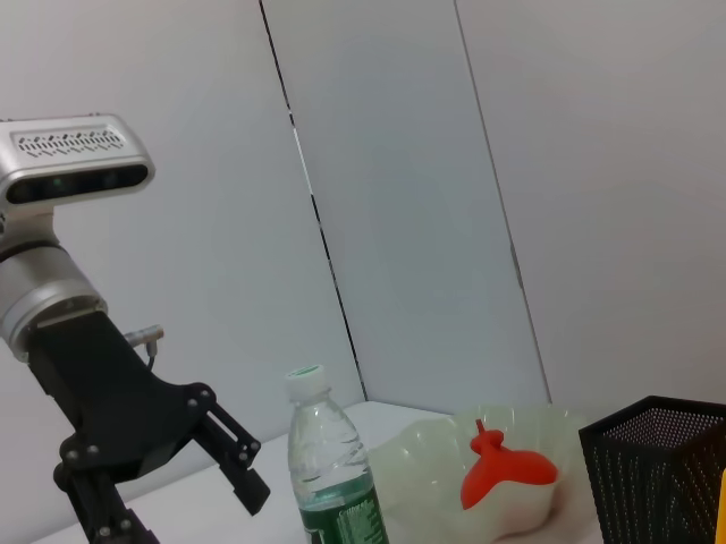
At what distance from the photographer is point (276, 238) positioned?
3.380 feet

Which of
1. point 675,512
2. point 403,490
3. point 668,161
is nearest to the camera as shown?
point 675,512

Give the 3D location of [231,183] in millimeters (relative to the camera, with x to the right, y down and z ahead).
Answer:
(-202, -132, 1000)

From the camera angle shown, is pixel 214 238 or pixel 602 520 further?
pixel 214 238

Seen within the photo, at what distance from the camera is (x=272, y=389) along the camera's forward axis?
101.7 centimetres

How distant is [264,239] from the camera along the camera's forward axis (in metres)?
1.022

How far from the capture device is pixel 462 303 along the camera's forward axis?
0.824 metres

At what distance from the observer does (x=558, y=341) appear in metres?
0.705

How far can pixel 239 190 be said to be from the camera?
1.006 meters

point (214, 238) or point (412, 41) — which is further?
point (214, 238)

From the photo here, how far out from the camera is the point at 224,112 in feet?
3.279

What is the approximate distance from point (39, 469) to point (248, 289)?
13.86 inches

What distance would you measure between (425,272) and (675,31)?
0.428m

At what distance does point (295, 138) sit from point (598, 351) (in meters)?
0.587

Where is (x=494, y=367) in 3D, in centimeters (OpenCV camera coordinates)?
(14.5, 11.1, 80.7)

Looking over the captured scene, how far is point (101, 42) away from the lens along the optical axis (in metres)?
0.919

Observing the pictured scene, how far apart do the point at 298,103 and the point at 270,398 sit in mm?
440

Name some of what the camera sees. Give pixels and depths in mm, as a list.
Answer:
- bottle (332, 475): 503 mm
